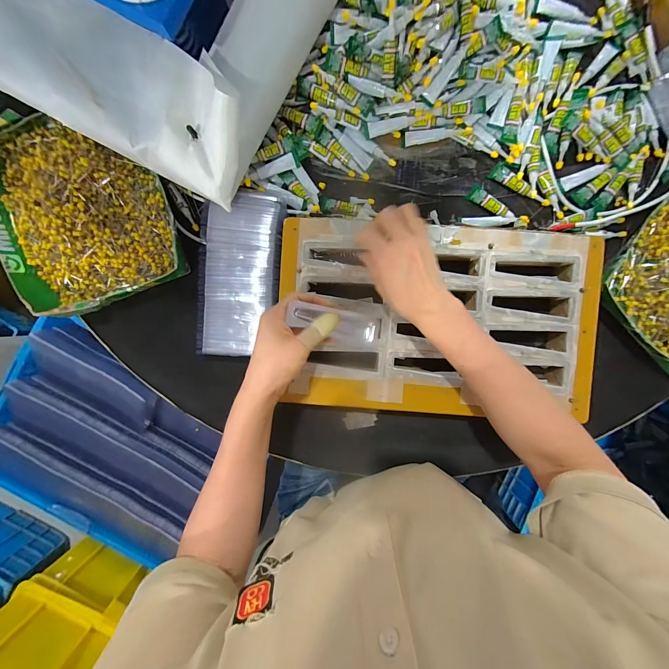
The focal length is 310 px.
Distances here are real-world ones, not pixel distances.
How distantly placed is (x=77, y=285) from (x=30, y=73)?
0.217 metres

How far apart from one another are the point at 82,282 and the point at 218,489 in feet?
1.020

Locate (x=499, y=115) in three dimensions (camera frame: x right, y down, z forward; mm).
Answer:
(198, -262, 366)

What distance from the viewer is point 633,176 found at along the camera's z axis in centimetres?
37.6

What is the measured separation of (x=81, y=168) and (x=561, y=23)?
60.3cm

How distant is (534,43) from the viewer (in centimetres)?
36.8

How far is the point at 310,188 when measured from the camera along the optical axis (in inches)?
15.35

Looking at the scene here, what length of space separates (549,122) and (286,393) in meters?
0.467

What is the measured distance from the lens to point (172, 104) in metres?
0.300

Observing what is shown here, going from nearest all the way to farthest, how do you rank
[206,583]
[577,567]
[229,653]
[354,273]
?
[229,653]
[577,567]
[206,583]
[354,273]

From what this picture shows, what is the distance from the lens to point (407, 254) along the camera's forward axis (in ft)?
0.977

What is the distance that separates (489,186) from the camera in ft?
1.274

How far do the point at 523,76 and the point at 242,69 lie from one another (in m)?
0.329

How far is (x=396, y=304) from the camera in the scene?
31.2 cm

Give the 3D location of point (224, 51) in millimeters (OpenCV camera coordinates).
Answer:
(-108, -278, 300)

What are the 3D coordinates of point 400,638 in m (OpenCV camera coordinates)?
(0.036, 0.165, 0.165)

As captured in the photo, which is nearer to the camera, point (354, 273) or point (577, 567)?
point (577, 567)

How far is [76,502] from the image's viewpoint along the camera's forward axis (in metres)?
0.550

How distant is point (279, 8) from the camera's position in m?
0.313

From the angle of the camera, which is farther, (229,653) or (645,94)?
(645,94)

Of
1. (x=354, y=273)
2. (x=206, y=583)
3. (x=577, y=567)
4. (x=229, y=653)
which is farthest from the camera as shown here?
(x=354, y=273)

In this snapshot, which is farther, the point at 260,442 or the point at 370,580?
the point at 260,442

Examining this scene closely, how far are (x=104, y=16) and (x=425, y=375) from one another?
0.489 m
